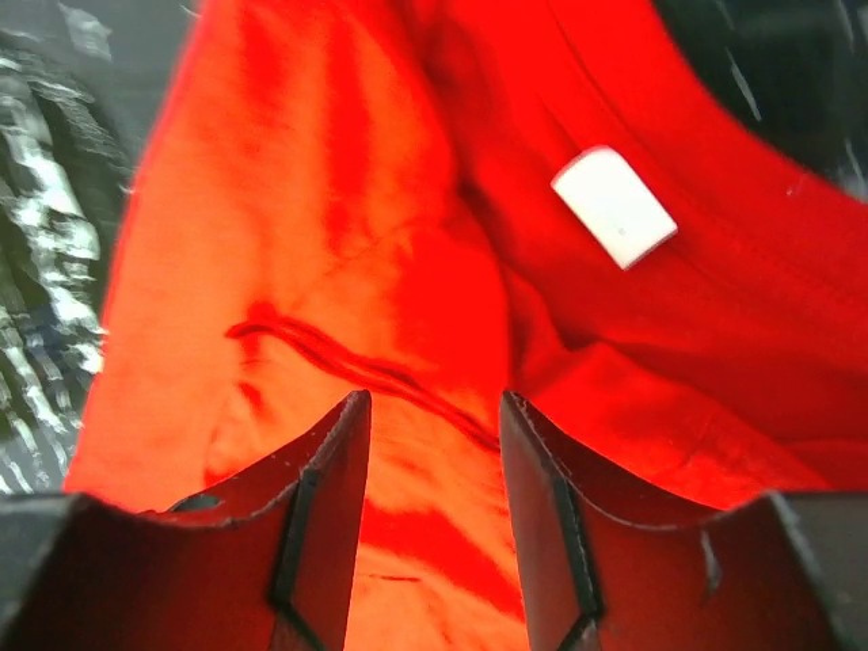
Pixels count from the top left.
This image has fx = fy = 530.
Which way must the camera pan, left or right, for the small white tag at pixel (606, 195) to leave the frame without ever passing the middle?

Left

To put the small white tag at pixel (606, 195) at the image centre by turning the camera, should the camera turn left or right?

Right

